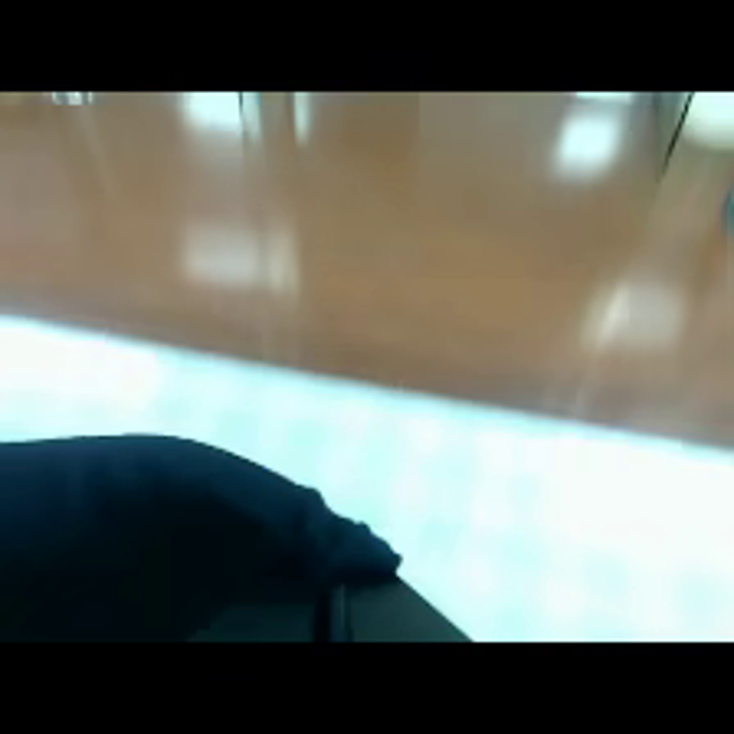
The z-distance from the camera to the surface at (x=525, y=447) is 759 millimetres.
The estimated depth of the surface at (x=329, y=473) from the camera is 750 millimetres.
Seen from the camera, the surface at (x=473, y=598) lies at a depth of 673 millimetres.
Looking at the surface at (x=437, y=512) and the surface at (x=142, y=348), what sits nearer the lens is the surface at (x=437, y=512).
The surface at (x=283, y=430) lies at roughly 780 millimetres from the camera.
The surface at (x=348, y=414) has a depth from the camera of 789 millimetres.
